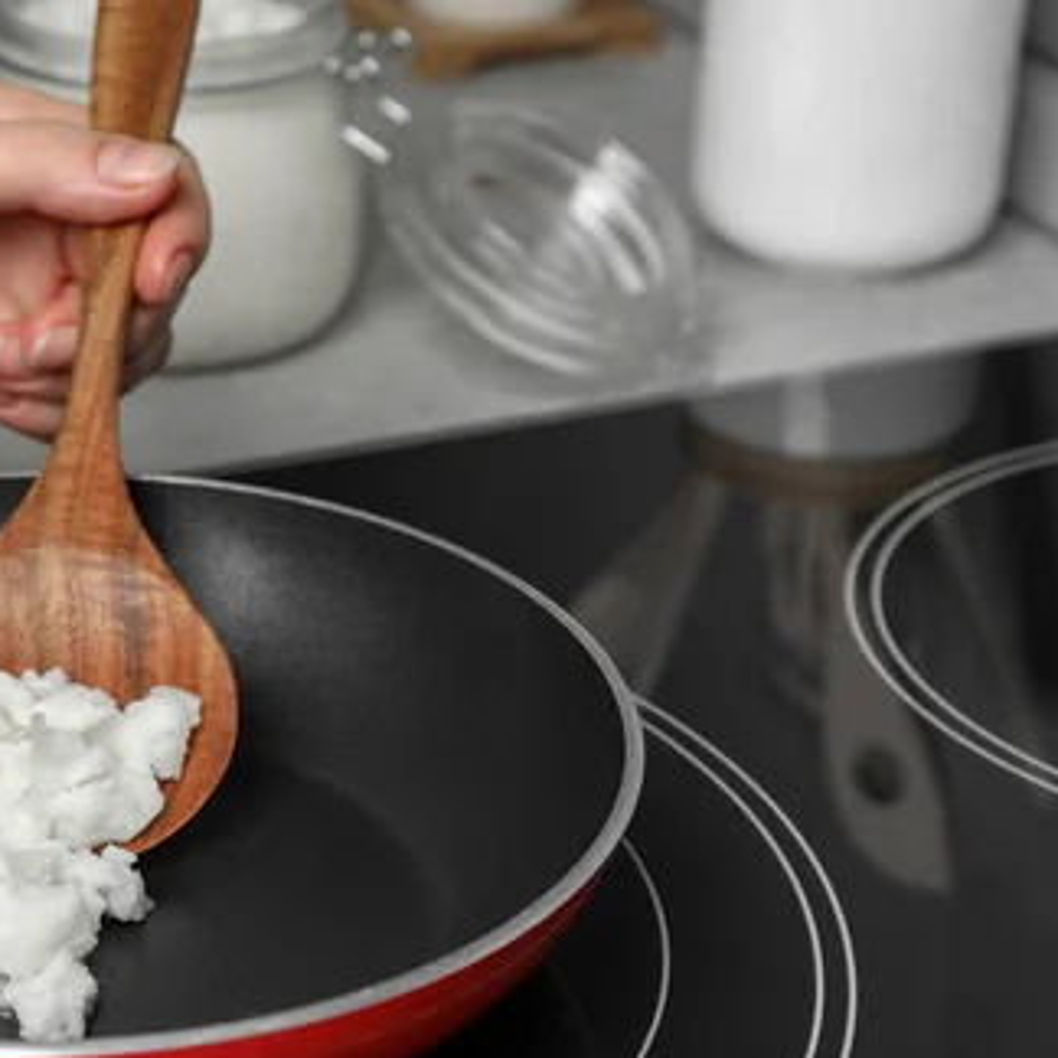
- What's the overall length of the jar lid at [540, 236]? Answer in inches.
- The physical length of the jar lid at [540, 236] comes to roughly 4.1 in.
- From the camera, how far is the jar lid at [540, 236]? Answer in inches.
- In this image, the depth of the jar lid at [540, 236] is roughly 40.0 in.
